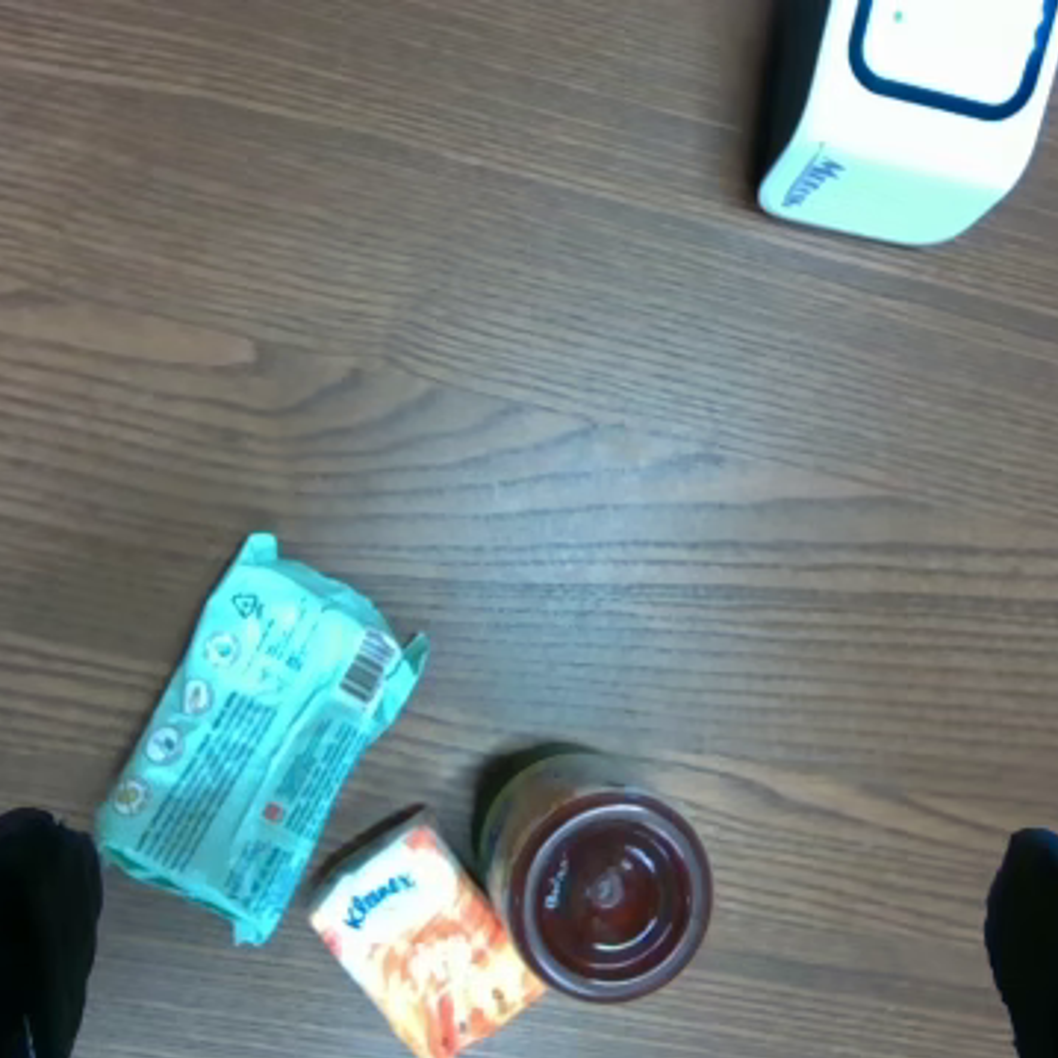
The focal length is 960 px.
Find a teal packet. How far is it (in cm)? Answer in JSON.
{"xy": [299, 676], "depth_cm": 33.5}
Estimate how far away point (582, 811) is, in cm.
28.4
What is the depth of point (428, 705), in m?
0.360
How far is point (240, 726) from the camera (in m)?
0.327
